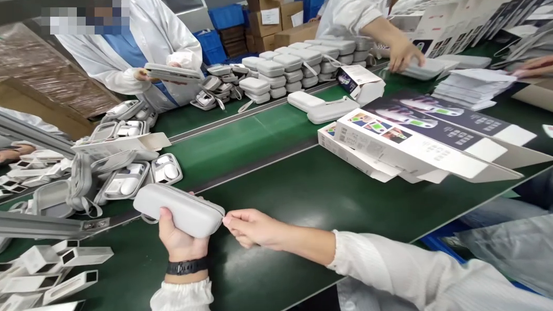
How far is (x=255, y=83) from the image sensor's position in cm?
68.5

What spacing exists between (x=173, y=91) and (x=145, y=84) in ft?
0.364

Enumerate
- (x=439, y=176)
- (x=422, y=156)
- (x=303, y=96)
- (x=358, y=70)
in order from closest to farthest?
1. (x=422, y=156)
2. (x=439, y=176)
3. (x=303, y=96)
4. (x=358, y=70)

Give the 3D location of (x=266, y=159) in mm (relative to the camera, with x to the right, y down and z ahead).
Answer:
(-35, 19, 513)

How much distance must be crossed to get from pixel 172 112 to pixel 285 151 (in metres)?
0.738

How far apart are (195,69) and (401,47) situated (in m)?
0.796

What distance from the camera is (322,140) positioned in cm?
47.3

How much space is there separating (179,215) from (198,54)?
863 millimetres

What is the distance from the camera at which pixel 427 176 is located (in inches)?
12.83

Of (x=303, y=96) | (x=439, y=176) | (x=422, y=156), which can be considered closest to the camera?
(x=422, y=156)

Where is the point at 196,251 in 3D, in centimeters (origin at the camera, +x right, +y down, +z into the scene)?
(-14.8, 23.5, 28.3)

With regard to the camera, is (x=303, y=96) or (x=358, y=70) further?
(x=358, y=70)

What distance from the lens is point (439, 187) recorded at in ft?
1.404

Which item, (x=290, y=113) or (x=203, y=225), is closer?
(x=203, y=225)

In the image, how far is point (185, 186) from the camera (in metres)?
0.466

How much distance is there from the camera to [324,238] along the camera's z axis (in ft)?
0.894

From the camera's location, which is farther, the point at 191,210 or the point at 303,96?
the point at 303,96

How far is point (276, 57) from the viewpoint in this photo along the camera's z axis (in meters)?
0.767

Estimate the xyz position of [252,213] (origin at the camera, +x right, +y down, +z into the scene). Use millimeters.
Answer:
(-47, 147, 304)

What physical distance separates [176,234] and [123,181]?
33.1 centimetres

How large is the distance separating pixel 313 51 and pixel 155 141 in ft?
2.589

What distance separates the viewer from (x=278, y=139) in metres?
0.579

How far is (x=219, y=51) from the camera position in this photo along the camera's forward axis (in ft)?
8.601
